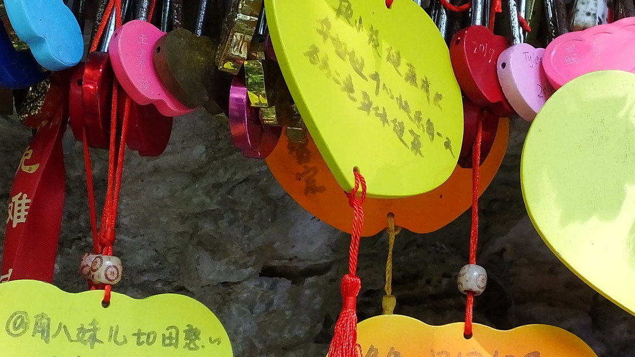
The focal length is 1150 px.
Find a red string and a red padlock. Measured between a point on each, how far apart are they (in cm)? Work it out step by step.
Red string: at (475, 214), depth ≈ 43.7 cm
Red padlock: at (480, 42), depth ≈ 41.3 cm
Offset across the image ≈ 6.0 cm
Depth offset = 43.7 − 41.3 = 2.4 cm
Straight-line distance = √(offset across the image² + depth offset²) = √(6.0² + 2.4²) = 6.5 cm
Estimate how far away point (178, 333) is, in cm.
42.0
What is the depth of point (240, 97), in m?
0.400
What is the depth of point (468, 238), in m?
0.534
